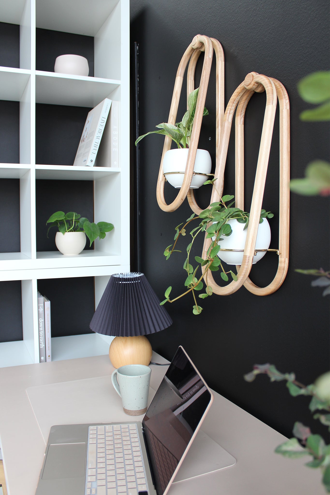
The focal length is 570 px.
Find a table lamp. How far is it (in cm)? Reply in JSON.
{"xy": [129, 318], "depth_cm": 181.3}
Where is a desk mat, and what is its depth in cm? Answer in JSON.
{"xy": [109, 411], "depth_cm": 160.6}
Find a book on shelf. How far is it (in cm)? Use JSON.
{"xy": [41, 328], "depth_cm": 211.4}
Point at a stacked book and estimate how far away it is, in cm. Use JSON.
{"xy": [44, 328], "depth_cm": 212.1}
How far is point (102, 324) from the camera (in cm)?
182.2
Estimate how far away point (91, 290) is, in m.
2.57
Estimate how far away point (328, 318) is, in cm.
133.7
